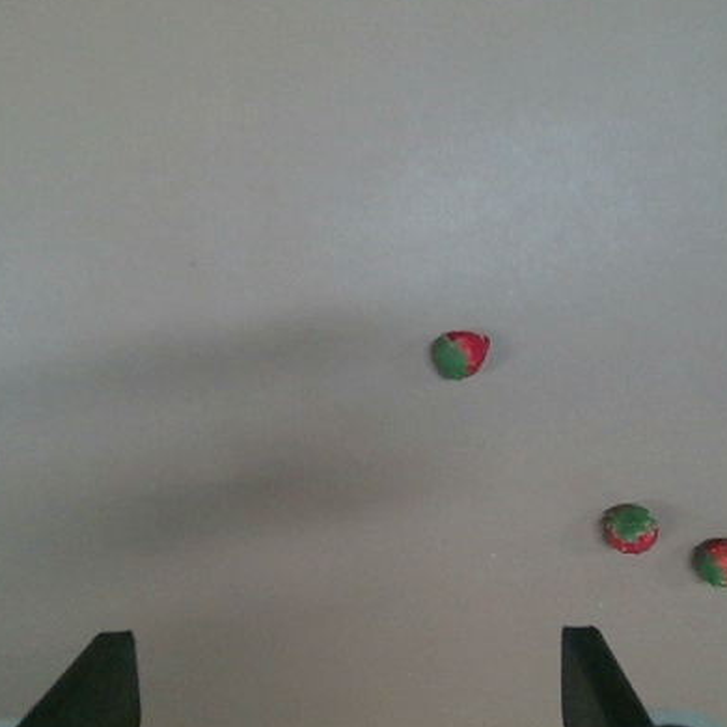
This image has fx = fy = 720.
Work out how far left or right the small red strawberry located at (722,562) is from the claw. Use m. 0.232m to the right
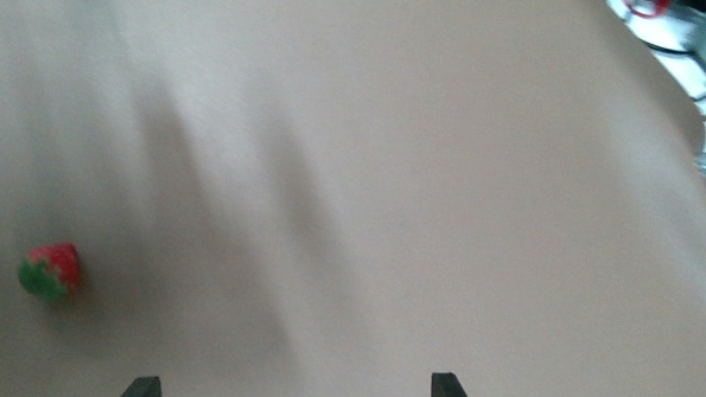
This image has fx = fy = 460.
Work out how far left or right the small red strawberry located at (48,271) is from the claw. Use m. 0.152m to the left
